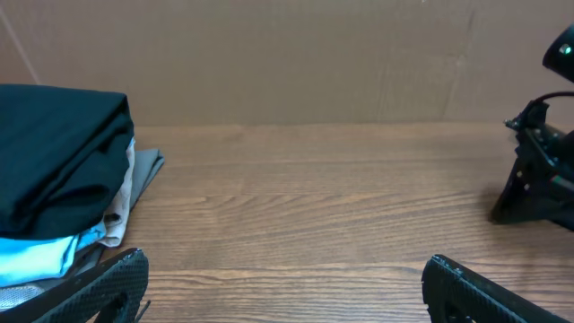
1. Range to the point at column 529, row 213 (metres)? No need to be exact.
0.31 metres
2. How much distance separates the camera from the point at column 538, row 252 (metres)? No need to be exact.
0.31 metres
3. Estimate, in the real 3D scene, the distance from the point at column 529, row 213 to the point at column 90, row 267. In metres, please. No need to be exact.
0.46 metres
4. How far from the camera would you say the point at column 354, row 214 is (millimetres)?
367 millimetres
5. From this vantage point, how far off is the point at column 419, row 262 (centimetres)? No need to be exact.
30 centimetres
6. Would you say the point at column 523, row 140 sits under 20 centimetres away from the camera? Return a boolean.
false
